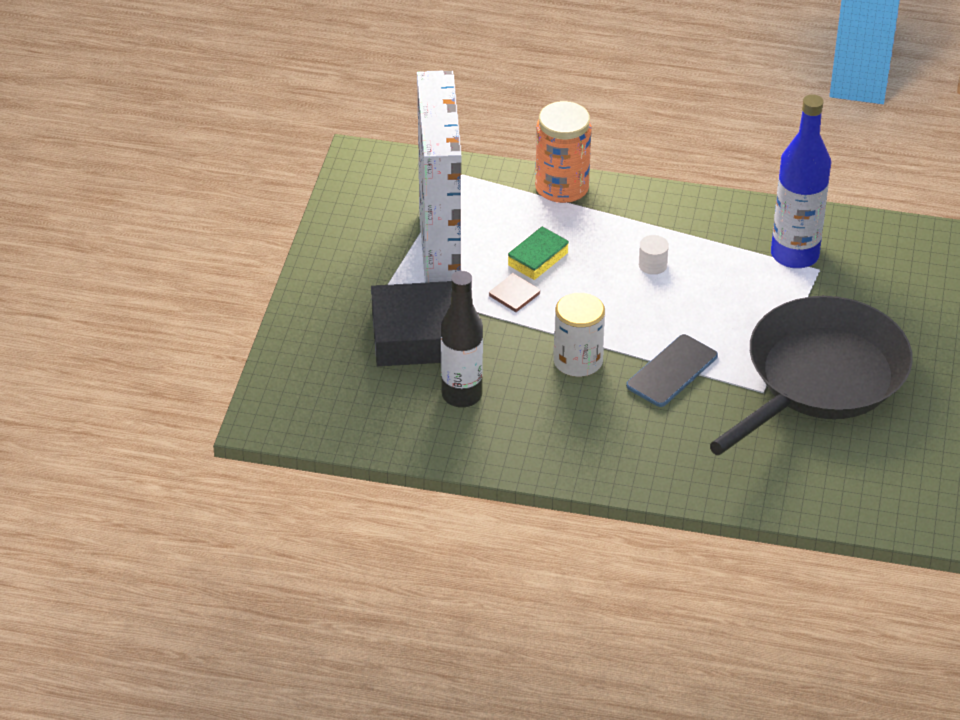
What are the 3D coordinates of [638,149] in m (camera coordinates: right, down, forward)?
(0.338, -0.449, 5.554)

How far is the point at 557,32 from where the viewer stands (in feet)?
19.175

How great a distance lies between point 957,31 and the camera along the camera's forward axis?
230.45 inches

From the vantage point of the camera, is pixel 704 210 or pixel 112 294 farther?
pixel 112 294

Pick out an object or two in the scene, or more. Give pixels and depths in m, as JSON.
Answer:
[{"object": "box", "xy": [409, 322], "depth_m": 3.868}, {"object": "bottle", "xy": [462, 345], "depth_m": 3.730}]

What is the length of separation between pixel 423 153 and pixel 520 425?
1.381 feet

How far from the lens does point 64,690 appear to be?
14.789 feet

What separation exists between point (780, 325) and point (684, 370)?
0.559 ft

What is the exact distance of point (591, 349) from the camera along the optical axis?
3.825 metres

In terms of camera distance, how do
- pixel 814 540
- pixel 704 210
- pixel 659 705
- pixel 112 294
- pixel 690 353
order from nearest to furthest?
pixel 814 540, pixel 690 353, pixel 704 210, pixel 659 705, pixel 112 294

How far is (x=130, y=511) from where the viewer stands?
480.6 cm

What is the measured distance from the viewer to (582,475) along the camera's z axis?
372.2cm

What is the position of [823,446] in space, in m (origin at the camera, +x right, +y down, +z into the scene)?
(0.496, 0.125, 3.765)

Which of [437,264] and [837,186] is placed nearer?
[437,264]

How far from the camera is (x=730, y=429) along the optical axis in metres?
3.692

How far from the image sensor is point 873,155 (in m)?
5.543

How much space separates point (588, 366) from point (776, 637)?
963 mm

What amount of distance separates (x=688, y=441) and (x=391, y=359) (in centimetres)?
45.9
